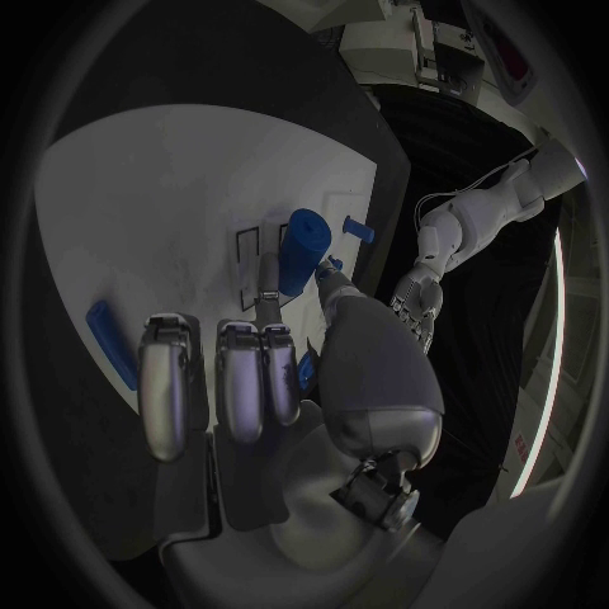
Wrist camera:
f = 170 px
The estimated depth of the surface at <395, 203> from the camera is 17.5 in.
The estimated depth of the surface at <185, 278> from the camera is 3.9 in.
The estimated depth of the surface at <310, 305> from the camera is 9.7 in.
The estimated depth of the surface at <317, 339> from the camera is 12.9 in.
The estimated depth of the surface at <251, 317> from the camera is 6.5 in.
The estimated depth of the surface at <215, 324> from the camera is 5.2 in.
